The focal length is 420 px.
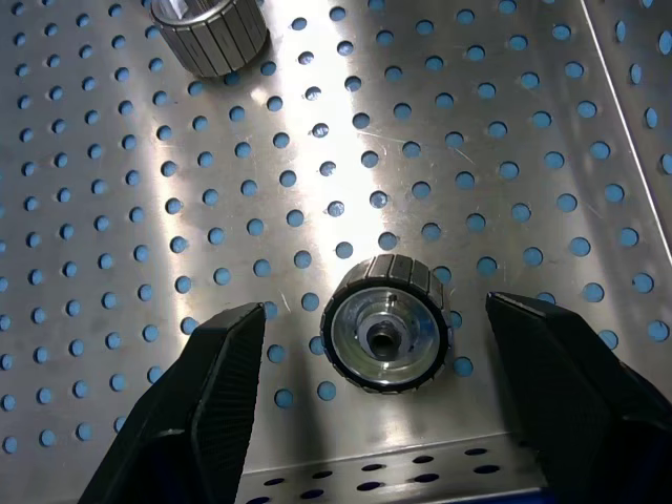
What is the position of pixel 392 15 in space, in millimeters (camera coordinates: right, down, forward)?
(22, -93, 159)

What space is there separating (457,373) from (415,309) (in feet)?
0.127

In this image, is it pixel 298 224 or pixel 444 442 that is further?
pixel 298 224

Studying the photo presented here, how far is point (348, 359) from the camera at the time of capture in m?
0.113

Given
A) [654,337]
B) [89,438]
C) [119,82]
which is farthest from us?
[119,82]

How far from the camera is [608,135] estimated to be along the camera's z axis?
140mm

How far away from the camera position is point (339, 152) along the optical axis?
0.501ft

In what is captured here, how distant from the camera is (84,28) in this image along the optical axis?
0.183 m

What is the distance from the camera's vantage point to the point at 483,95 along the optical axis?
0.486 ft

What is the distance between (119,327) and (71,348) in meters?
0.021

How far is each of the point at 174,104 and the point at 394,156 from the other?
0.306 feet

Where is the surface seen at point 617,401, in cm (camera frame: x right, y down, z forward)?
(4.4, 2.3, 6.3)

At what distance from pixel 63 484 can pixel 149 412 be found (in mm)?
121

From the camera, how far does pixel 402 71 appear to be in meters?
0.154

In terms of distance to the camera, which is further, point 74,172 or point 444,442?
point 74,172

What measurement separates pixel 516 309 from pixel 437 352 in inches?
1.02

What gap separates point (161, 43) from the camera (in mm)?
175

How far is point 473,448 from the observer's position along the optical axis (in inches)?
4.74

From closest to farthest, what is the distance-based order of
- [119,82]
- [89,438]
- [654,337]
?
[654,337]
[89,438]
[119,82]

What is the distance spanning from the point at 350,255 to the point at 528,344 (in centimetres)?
7.2

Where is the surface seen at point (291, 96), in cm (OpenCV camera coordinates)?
(-1.7, -6.2, 16.0)

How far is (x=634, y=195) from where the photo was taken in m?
0.136

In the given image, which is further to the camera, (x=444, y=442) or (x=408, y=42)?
(x=408, y=42)
